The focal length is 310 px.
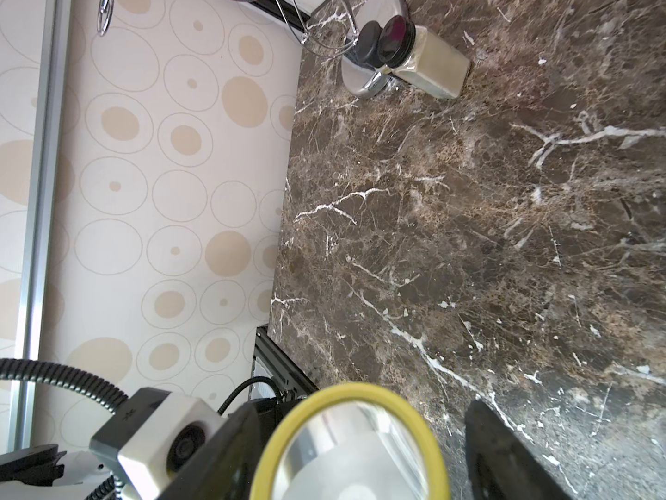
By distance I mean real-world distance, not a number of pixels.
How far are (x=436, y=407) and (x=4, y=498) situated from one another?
419 millimetres

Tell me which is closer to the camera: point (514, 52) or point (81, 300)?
point (514, 52)

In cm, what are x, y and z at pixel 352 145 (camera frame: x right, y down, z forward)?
(3.7, -16.8, 53.0)

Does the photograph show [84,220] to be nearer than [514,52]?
No

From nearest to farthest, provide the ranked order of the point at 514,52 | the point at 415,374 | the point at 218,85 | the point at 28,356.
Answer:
the point at 514,52 < the point at 415,374 < the point at 28,356 < the point at 218,85

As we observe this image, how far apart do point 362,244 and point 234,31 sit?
56.2 cm

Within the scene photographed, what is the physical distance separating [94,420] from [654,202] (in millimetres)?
928

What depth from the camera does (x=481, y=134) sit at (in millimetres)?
326

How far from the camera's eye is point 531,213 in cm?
27.7

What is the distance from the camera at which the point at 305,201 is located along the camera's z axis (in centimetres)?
66.3

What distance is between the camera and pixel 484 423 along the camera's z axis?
0.260ft

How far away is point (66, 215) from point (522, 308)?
0.746 meters

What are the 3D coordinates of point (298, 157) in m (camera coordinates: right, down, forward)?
(-0.073, -0.194, 0.704)

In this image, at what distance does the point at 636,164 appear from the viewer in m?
0.214

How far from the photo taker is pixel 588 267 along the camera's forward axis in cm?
23.8

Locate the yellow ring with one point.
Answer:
[351, 457]

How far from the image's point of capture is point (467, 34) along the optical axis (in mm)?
349

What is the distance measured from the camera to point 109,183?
63.6cm
